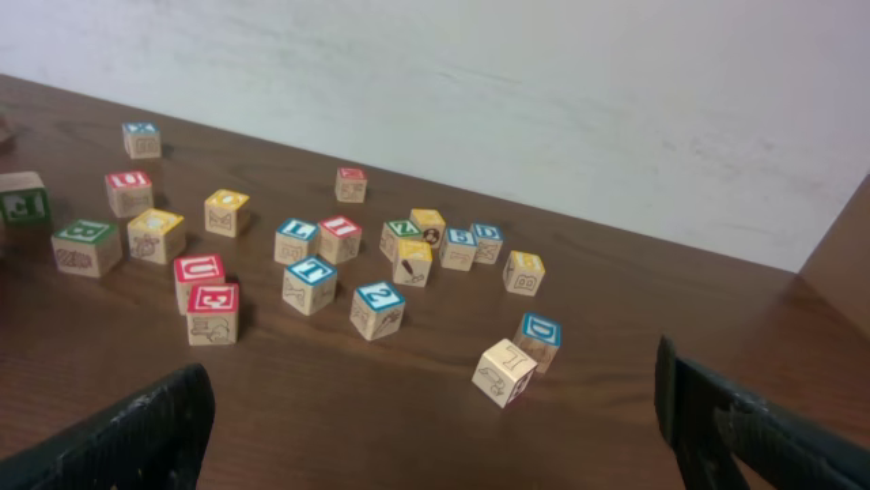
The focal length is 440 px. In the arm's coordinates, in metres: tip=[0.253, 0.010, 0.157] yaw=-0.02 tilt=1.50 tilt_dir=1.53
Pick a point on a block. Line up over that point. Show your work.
Block: at (86, 244)
Spot straight below the gripper: below the picture
Offset right in the picture ≈ -0.226 m
Offset up in the picture ≈ 0.205 m
Picture right, in the arm's axes = (cos(yaw), sin(yaw)) = (cos(-0.02), sin(-0.02)) = (1.000, -0.020)
Picture up, in the arm's axes = (-sin(yaw), cos(yaw)) = (0.020, 1.000)
Move = offset right × picture right + offset up × picture up = -0.226 × (1.000, -0.020) + 0.205 × (0.020, 1.000) = (-0.222, 0.210) m
Goal = tip + move = (0.253, 0.010) + (-0.222, 0.210) = (0.031, 0.220) m
Distance to move = √((-0.222)² + 0.210²) = 0.306 m
Lined up to begin with (within 0.02 m)? 0.306 ≥ 0.02, so no
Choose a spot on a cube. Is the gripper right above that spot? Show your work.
Cube: at (506, 366)
Spot straight below the gripper: below the picture
Offset right in the picture ≈ 0.081 m
Offset up in the picture ≈ 0.162 m
Picture right, in the arm's axes = (cos(yaw), sin(yaw)) = (cos(-0.02), sin(-0.02)) = (1.000, -0.020)
Picture up, in the arm's axes = (-sin(yaw), cos(yaw)) = (0.020, 1.000)
Move = offset right × picture right + offset up × picture up = 0.081 × (1.000, -0.020) + 0.162 × (0.020, 1.000) = (0.084, 0.160) m
Goal = tip + move = (0.253, 0.010) + (0.084, 0.160) = (0.337, 0.170) m
Distance to move = √(0.084² + 0.160²) = 0.181 m
Lined up (within 0.02 m)? 0.181 ≥ 0.02, so no
